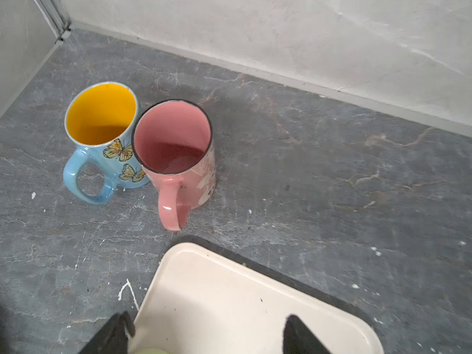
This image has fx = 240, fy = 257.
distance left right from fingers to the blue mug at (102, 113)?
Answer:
13.0 cm to the left.
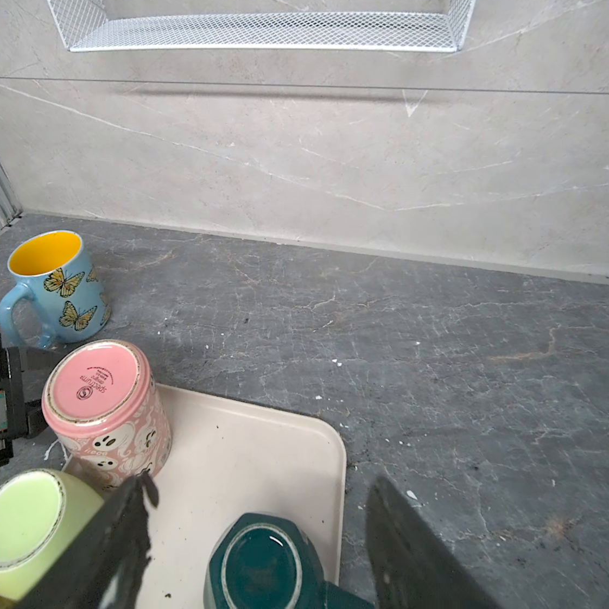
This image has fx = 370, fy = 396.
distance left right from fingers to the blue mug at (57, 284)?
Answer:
22.5 cm to the left.
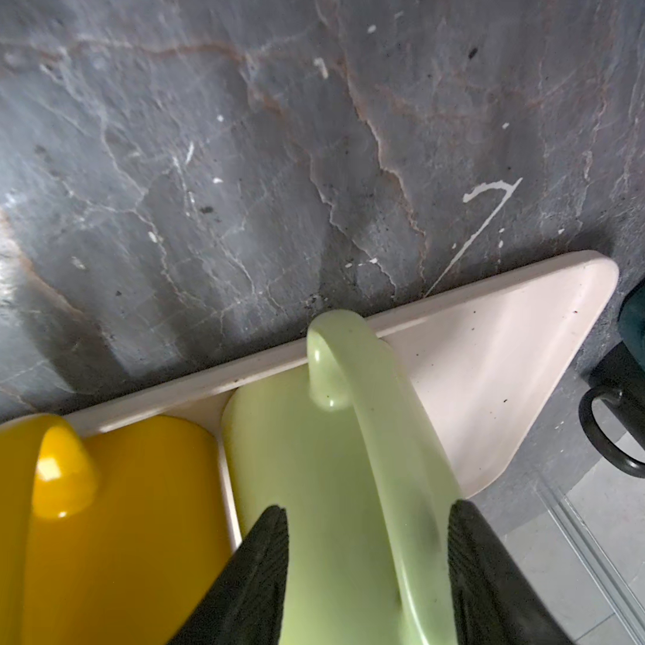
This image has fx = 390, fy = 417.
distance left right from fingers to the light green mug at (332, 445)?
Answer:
1.0 cm to the left.
